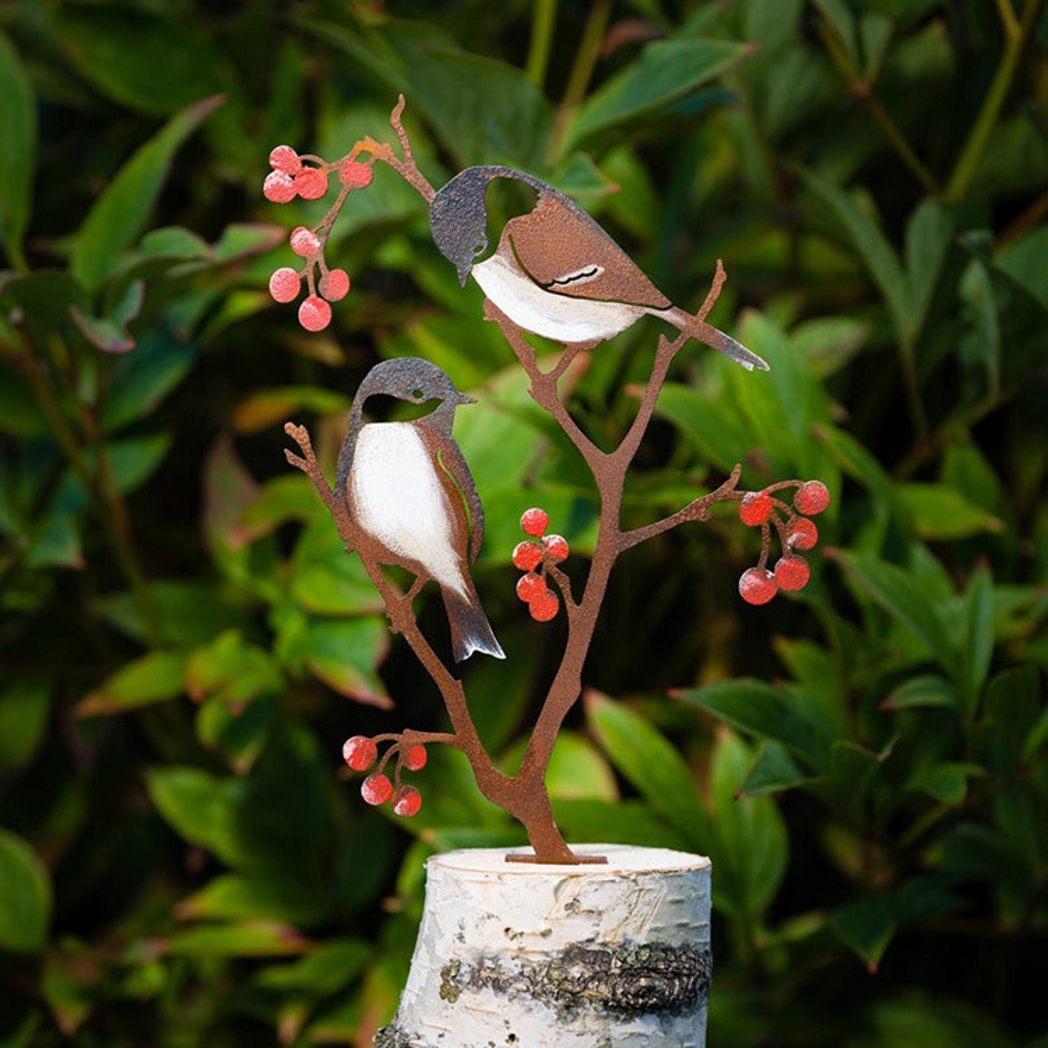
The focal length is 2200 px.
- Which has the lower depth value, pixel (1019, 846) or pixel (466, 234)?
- Pixel (466, 234)
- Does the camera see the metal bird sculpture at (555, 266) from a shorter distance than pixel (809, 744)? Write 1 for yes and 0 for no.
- 1
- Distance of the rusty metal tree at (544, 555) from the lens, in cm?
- About 78.3 cm
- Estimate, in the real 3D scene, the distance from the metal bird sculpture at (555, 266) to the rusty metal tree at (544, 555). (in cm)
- About 10.4 cm
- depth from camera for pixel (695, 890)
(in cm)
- About 76.4 cm
